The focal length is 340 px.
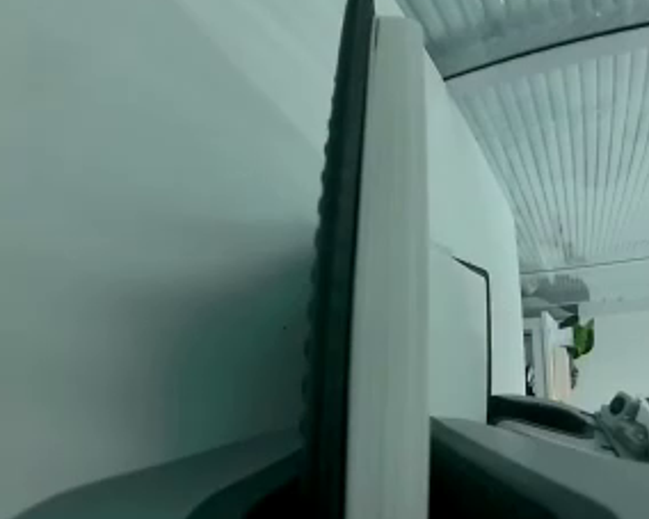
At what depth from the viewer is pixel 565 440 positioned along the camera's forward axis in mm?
207

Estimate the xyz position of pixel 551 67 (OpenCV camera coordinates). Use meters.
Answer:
(0.260, -0.231, 0.317)

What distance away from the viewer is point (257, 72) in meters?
0.158

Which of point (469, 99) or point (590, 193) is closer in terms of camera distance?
point (469, 99)

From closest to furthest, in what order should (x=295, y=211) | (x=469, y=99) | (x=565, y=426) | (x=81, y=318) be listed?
(x=81, y=318)
(x=295, y=211)
(x=565, y=426)
(x=469, y=99)

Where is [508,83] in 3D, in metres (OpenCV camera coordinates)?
(0.240, -0.241, 0.389)

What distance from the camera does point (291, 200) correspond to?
6.65 inches

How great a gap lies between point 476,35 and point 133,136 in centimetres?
38.3

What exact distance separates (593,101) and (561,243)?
733 millimetres

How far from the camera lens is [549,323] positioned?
4.514ft

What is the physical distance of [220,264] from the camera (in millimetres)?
137

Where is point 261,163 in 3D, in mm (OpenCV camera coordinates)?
(-30, -44, 158)

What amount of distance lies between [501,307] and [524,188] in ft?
0.972

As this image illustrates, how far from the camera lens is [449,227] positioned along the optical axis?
354 mm

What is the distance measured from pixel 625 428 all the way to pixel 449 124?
1.177ft

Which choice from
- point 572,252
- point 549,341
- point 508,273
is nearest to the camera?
point 508,273

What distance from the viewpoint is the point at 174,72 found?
0.415ft

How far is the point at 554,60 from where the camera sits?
1.014 ft

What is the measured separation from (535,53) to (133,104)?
1.321 feet

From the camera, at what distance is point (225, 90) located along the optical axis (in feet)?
0.475

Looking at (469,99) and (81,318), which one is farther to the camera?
(469,99)

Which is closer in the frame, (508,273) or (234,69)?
(234,69)

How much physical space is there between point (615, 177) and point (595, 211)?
18.9cm
